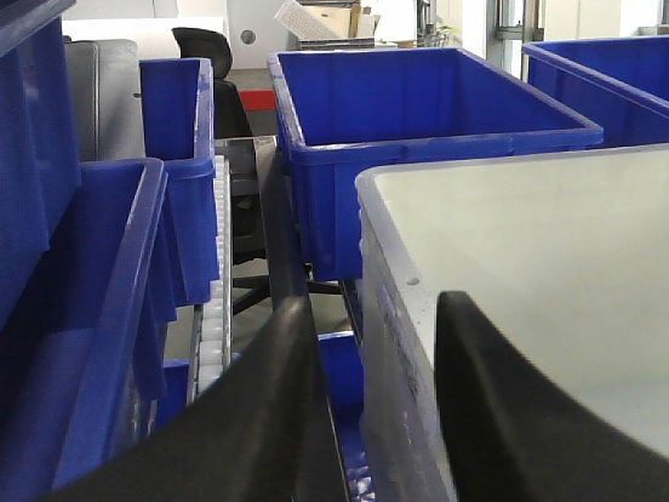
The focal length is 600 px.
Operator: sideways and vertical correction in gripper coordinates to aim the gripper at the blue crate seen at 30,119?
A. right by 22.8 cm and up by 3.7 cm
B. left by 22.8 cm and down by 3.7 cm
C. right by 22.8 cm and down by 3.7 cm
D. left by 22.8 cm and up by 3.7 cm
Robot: B.
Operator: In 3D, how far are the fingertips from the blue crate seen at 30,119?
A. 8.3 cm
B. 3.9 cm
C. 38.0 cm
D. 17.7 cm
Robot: C.
